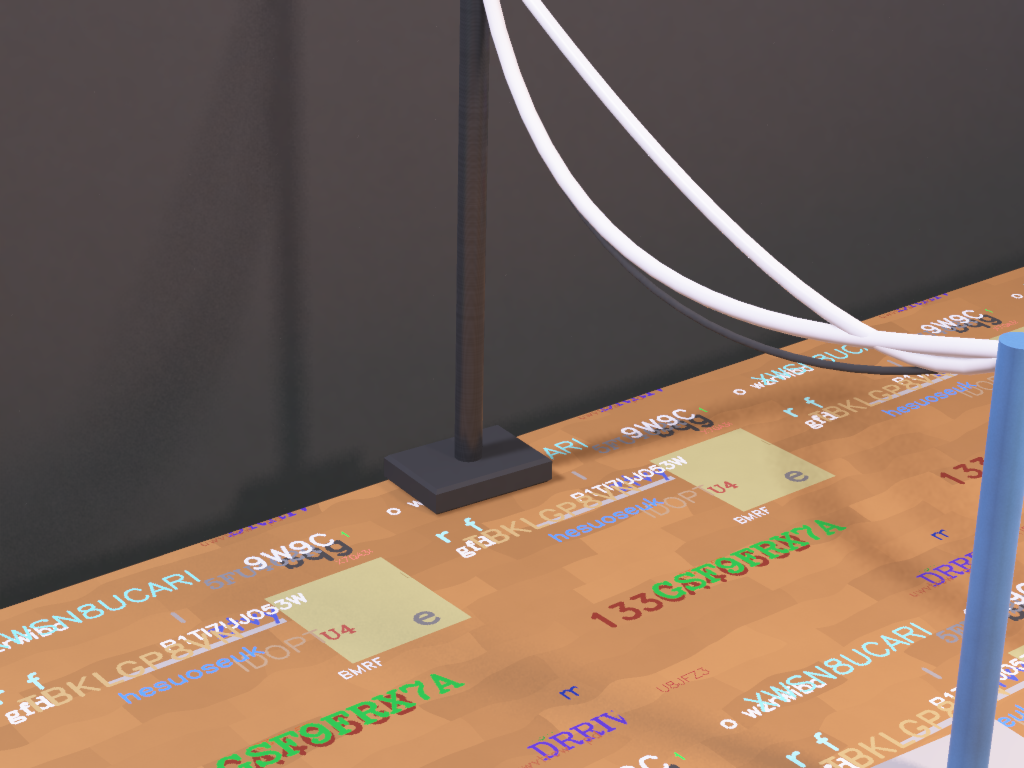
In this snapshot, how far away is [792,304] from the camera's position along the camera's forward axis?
156.4cm

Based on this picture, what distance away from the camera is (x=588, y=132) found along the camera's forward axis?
1384mm

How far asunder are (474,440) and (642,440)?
115 mm

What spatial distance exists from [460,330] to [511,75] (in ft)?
0.492

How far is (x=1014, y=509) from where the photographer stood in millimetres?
873

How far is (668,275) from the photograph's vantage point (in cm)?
102.3

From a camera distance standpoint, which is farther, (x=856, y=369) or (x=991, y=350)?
(x=856, y=369)

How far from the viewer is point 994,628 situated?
895mm

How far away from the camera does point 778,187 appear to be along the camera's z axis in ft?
4.964

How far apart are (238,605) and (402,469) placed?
144 mm

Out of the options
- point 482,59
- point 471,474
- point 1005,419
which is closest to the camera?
point 1005,419

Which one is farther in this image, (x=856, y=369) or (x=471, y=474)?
(x=471, y=474)

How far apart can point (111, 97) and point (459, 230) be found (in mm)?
192

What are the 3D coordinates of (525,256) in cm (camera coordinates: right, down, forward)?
(0.8, -7.8, 138.6)

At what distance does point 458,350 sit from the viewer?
1182mm

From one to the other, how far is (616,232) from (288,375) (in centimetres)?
31.1

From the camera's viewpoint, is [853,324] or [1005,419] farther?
[853,324]

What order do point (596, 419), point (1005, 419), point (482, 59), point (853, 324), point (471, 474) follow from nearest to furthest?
point (1005, 419) < point (853, 324) < point (482, 59) < point (471, 474) < point (596, 419)

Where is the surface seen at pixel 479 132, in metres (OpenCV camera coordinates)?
(-0.016, -0.126, 1.130)

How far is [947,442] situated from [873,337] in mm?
376

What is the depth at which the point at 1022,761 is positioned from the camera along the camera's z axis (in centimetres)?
95.9

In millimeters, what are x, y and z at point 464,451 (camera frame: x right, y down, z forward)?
(-25, 36, 1203)

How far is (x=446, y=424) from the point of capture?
4.566 feet
